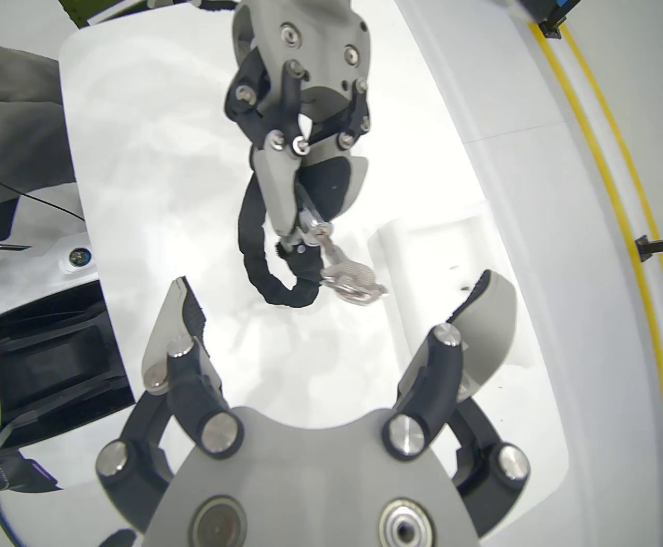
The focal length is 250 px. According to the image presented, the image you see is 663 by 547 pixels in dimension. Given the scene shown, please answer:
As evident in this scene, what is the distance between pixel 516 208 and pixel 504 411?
3.896 ft

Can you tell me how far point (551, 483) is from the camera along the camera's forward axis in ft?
1.221

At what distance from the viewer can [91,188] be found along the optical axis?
330 mm

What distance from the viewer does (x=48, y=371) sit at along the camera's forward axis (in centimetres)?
54.4

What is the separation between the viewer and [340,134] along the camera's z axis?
142 mm

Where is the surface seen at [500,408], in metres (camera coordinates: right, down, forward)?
(0.293, 0.237, 0.375)

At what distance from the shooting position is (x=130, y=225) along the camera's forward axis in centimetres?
33.3

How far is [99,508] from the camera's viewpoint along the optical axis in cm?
52.5

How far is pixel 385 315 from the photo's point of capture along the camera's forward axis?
0.370m

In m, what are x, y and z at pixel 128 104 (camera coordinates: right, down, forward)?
(-0.285, -0.236, 0.351)

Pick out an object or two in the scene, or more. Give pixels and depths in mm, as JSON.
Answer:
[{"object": "key", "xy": [351, 280], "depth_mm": 124}]

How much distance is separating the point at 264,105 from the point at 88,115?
1.337 ft

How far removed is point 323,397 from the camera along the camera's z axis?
0.344m

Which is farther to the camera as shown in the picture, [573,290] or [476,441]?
[573,290]

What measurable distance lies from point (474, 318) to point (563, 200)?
177.2 centimetres

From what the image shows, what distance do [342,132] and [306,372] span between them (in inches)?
12.13

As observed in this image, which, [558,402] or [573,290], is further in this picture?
[573,290]

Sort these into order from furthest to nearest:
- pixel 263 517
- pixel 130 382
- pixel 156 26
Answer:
pixel 156 26
pixel 130 382
pixel 263 517
